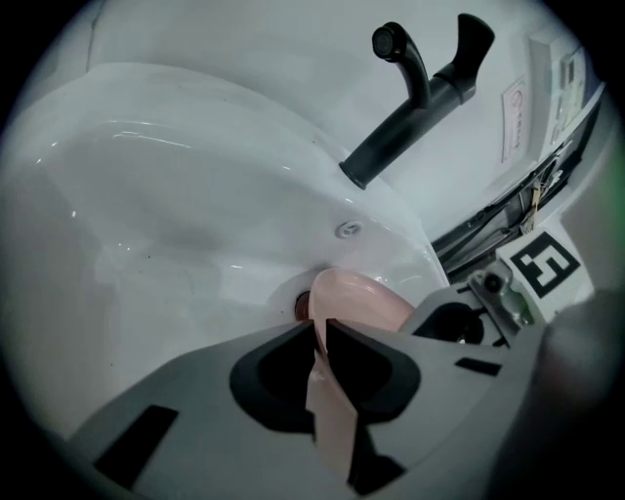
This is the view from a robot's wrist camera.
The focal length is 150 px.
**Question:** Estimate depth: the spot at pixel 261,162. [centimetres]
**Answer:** The camera is 9.1 centimetres from the spot at pixel 261,162.

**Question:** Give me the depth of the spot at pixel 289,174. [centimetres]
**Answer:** The camera is 10.7 centimetres from the spot at pixel 289,174.

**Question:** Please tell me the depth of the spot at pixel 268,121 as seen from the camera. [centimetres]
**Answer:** Roughly 11.0 centimetres.

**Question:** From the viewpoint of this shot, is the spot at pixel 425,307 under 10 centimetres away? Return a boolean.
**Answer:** False

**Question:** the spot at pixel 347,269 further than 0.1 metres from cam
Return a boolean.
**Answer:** True

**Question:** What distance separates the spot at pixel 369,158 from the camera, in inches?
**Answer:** I'd say 5.6 inches.

